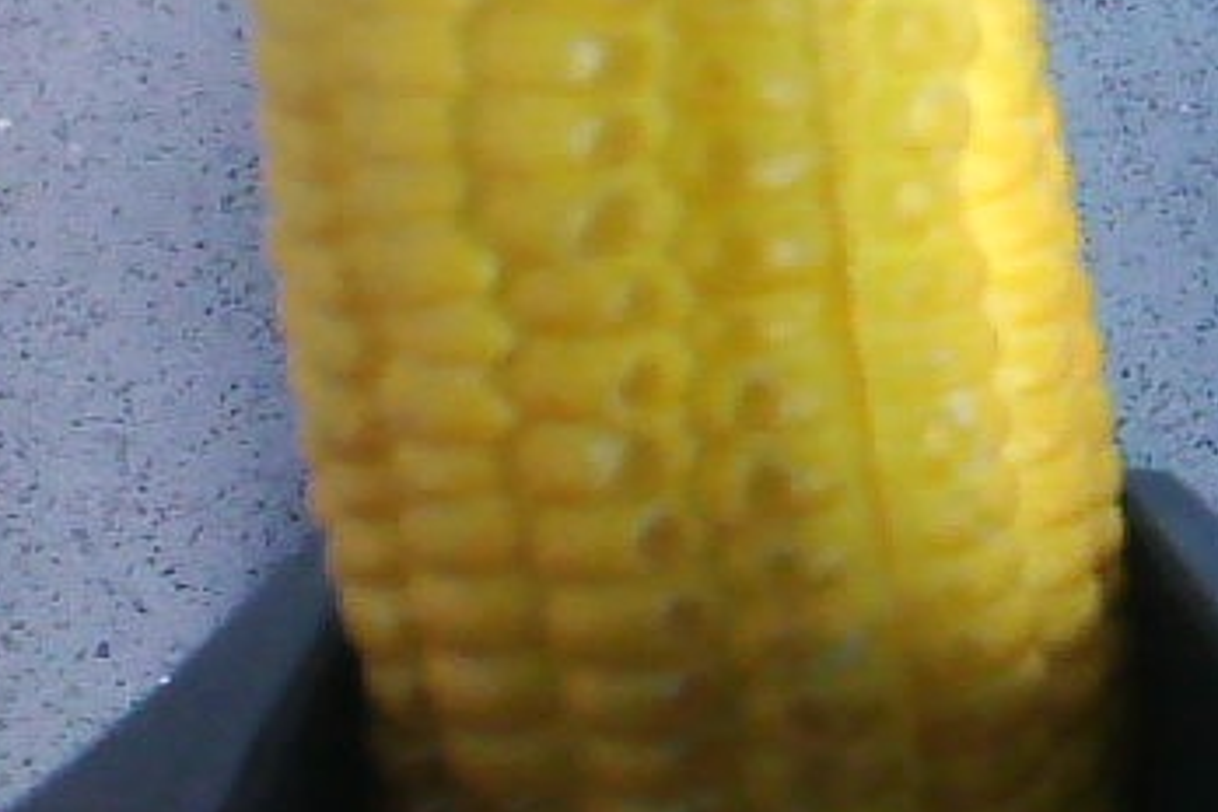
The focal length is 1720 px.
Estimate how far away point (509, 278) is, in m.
0.084
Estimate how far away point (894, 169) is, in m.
0.086
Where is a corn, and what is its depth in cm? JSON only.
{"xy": [694, 341], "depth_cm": 8.5}
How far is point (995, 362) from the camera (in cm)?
8.9
